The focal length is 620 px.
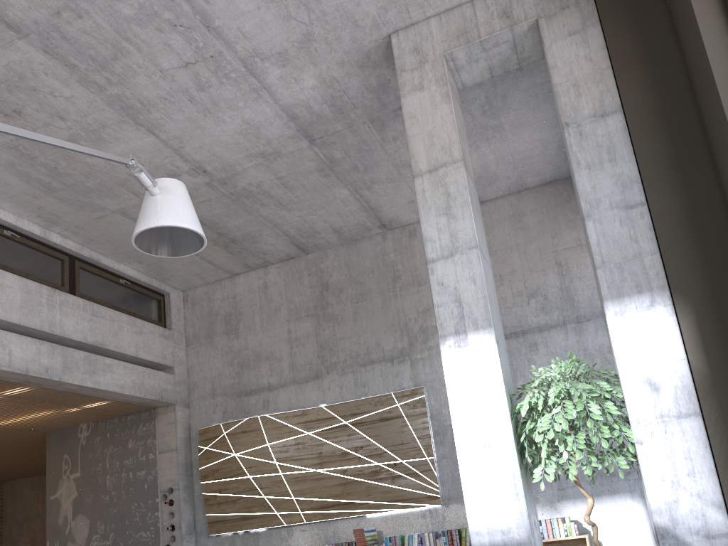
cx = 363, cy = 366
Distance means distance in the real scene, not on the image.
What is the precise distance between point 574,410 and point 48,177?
227 inches

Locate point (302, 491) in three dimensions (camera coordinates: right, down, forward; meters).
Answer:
(-0.82, 1.67, 8.35)

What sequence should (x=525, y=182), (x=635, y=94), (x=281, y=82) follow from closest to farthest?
(x=635, y=94), (x=281, y=82), (x=525, y=182)

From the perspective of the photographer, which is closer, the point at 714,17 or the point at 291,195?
the point at 714,17

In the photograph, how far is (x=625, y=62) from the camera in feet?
14.4

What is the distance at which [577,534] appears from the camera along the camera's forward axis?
6.84 meters

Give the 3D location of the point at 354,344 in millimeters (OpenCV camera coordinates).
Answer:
(-132, -310, 8595)

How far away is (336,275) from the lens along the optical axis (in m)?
8.90

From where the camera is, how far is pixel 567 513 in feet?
23.5

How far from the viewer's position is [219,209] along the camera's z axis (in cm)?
761

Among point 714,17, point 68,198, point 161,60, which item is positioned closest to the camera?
point 714,17

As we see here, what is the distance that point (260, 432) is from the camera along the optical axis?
8.59 metres

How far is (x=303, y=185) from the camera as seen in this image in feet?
24.0

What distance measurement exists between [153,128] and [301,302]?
3.52 meters

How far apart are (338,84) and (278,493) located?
5.15 meters

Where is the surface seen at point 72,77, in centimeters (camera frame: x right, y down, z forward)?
(-245, -243, 524)

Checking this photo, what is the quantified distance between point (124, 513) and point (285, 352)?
11.0 feet

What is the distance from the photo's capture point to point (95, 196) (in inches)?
276

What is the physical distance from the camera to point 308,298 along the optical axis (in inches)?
355

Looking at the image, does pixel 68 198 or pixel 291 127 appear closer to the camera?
pixel 291 127

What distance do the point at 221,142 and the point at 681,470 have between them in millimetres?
5140

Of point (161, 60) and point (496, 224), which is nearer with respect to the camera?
point (161, 60)

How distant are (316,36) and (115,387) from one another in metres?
5.07
